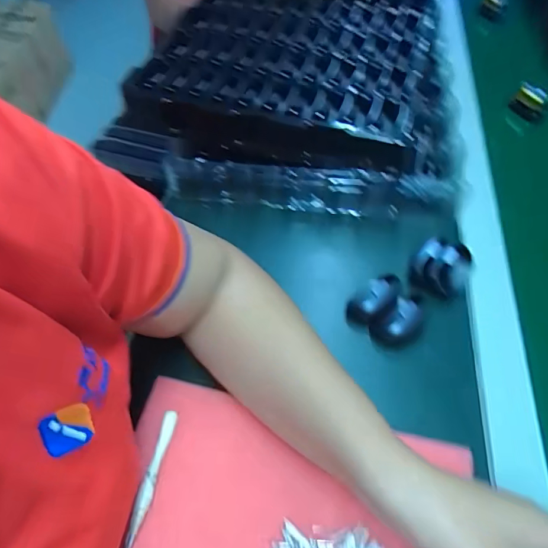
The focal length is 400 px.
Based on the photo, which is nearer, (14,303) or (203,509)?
(14,303)

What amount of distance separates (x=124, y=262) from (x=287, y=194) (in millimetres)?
259

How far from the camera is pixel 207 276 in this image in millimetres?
313

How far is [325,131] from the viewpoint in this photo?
16.54 inches

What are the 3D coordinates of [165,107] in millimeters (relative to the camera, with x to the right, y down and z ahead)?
(-123, -189, 459)

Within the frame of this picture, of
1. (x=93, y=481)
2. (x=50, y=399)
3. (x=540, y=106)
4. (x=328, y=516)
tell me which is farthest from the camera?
(x=540, y=106)

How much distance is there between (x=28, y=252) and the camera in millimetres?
177

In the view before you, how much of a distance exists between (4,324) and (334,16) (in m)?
0.60

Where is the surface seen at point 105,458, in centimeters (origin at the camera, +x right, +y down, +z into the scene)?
(-9.5, 10.4, 22.3)

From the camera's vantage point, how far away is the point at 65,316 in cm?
20.8

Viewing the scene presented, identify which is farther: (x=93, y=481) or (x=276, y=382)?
(x=276, y=382)

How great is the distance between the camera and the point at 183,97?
47.2cm

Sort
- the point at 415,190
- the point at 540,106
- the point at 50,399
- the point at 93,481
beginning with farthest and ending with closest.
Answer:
the point at 540,106, the point at 415,190, the point at 93,481, the point at 50,399

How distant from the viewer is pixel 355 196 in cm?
44.6

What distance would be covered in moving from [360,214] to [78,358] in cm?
34.2

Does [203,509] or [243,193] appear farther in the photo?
[243,193]

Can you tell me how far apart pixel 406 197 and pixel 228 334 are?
255 millimetres

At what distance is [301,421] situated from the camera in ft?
0.92

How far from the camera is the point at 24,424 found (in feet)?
0.60

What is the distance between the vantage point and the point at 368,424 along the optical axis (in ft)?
0.87

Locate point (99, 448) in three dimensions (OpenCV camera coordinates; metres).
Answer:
(-0.096, 0.096, 0.218)

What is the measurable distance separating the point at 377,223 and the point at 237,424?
0.27 m

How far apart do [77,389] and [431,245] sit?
0.34 metres
